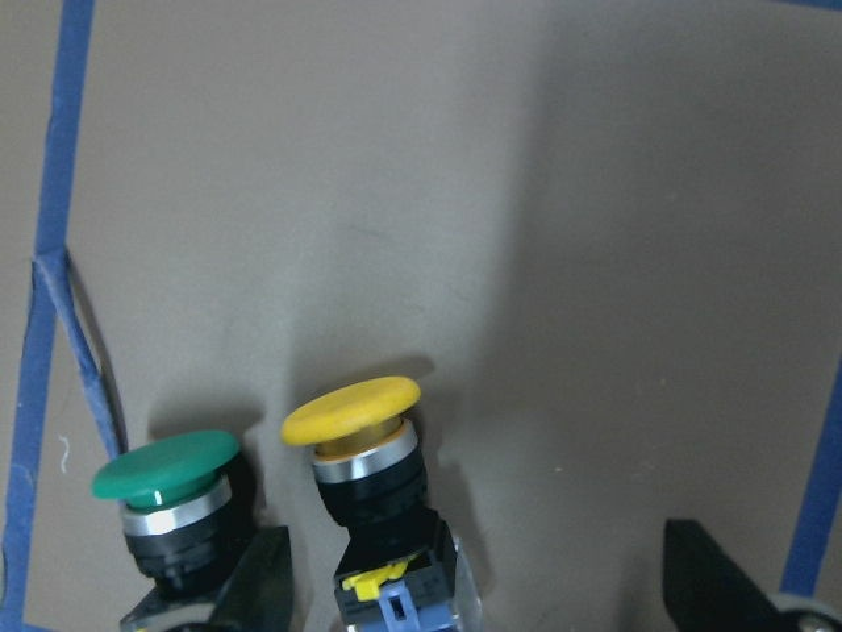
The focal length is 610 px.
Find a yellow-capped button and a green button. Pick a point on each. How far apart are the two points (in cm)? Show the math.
Yellow-capped button: pixel (340, 414), depth ~ 15.4 cm
Green button: pixel (165, 473), depth ~ 15.7 cm
Offset in the image plane ~ 4.8 cm
Depth offset = 15.7 - 15.4 = 0.3 cm
Distance = sqrt(offset in the image plane**2 + depth offset**2) = sqrt(4.8**2 + 0.3**2) = 4.8 cm
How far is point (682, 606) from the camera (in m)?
0.135
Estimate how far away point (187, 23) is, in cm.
17.7
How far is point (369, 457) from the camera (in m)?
0.154
